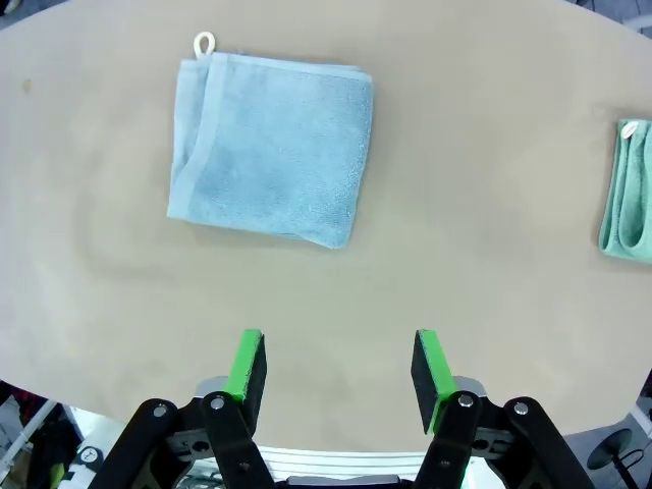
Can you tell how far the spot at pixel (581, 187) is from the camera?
342 mm

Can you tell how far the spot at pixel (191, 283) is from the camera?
394 mm

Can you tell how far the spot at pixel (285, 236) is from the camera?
370 mm

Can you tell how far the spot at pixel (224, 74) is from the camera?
308 mm

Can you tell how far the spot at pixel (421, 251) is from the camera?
373 mm

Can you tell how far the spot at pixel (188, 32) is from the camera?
309 mm

